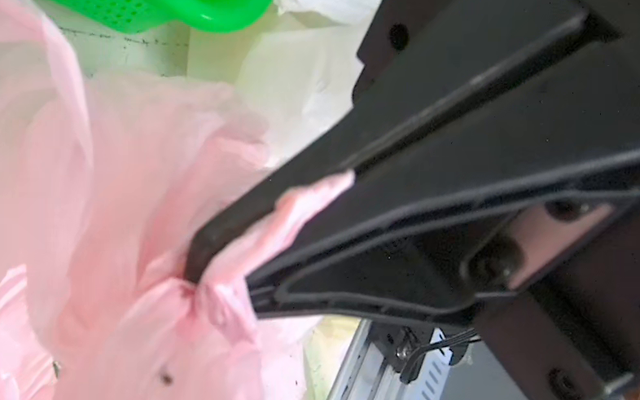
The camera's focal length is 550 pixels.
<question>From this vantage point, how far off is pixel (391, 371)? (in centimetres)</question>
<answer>Close to 54.4 centimetres.</answer>
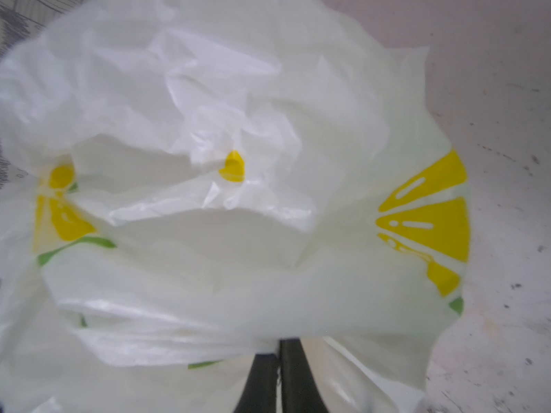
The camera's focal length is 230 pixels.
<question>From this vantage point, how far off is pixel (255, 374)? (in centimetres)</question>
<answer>Close to 6.9 centimetres.</answer>
